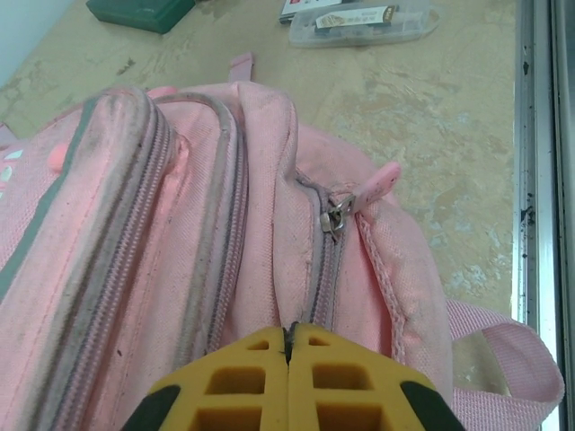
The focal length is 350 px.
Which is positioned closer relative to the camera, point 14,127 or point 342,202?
point 342,202

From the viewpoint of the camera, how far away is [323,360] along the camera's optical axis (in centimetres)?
7.2

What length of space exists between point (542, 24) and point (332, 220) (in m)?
0.288

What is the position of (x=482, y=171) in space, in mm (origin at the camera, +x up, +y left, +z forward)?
(29, -131, 231)

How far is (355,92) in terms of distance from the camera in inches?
11.93

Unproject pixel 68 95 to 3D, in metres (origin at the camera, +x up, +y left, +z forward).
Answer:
(0.163, 0.292, 0.473)

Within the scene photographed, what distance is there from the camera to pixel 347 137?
0.281 metres

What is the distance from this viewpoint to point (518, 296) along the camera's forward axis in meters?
0.193

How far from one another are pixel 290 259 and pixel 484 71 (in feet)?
0.822

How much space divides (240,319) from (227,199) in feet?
0.137

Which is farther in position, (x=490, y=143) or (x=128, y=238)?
(x=490, y=143)

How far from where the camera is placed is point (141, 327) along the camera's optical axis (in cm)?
11.4

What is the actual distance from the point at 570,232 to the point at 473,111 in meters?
0.105

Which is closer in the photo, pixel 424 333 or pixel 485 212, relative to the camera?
pixel 424 333

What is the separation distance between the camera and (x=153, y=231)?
0.409 feet

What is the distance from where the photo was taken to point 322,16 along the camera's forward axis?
342mm

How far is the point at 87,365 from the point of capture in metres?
0.104

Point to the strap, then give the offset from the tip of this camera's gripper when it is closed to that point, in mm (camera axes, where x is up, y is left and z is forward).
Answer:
[504, 350], offset (-26, -97, 64)
